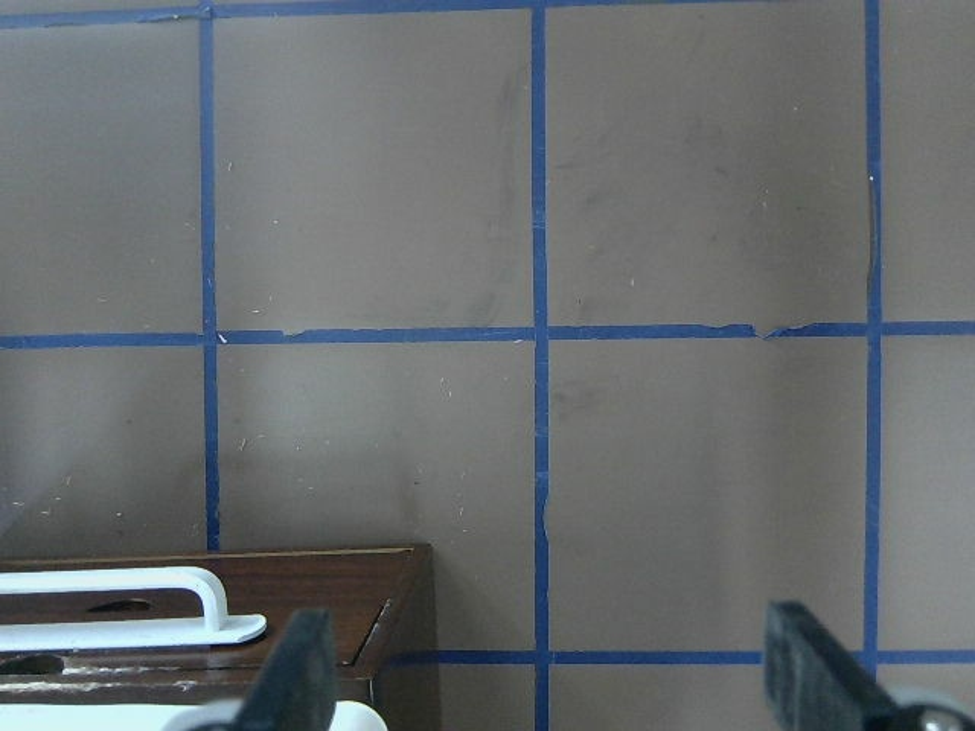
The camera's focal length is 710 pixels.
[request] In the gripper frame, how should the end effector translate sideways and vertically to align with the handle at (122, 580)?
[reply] 22.1 cm left, 8.6 cm down
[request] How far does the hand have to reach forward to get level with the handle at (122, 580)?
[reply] 22.6 cm
